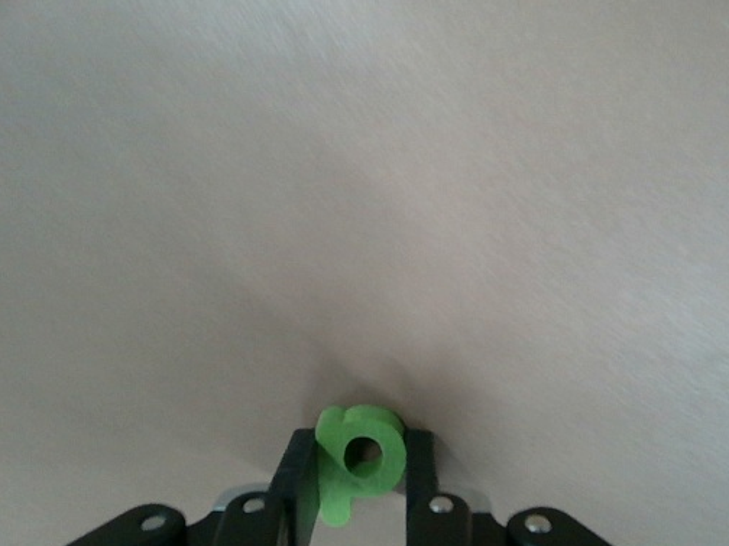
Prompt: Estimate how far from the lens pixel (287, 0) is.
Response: Roughly 14.9 centimetres.

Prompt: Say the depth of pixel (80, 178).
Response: Roughly 16.2 centimetres.

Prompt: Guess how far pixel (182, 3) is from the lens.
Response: Roughly 15.3 centimetres.

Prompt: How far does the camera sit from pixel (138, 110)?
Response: Roughly 15.8 centimetres.

